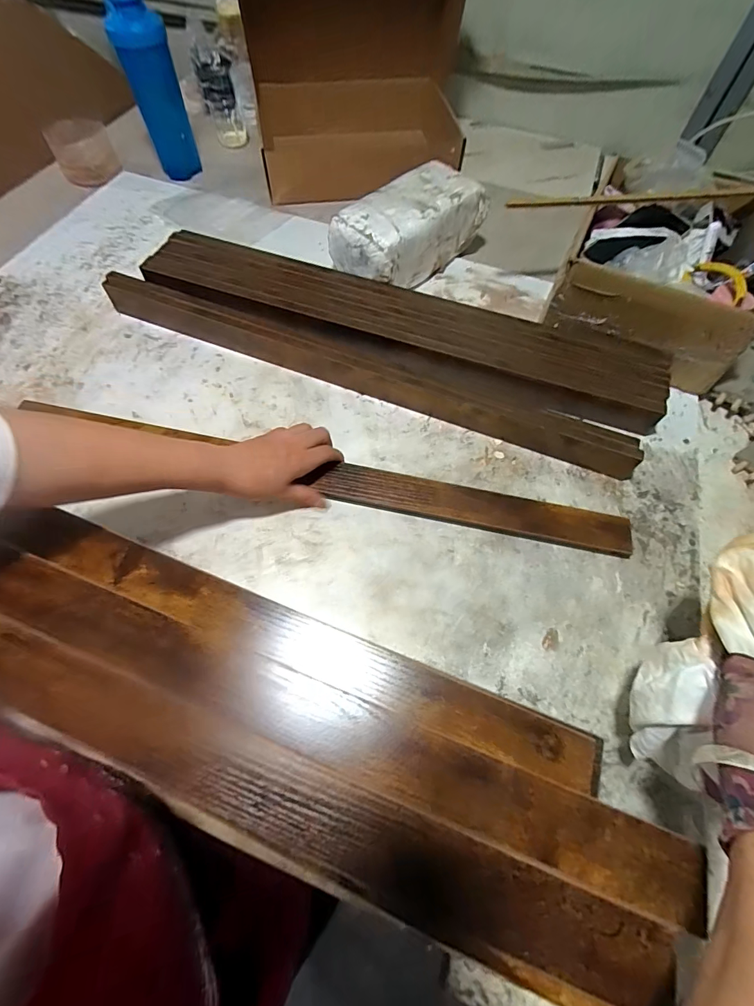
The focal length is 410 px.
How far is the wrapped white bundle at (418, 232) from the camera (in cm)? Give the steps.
Endpoints: (334, 268), (482, 186)
Physical span ~ 26.3 cm
Span in pixels = sqrt((482 - 334)**2 + (268 - 186)**2) = 169 px
Distance = focal length * physical span / span in pixels = 410 * 26.3 / 169 = 63.8 cm
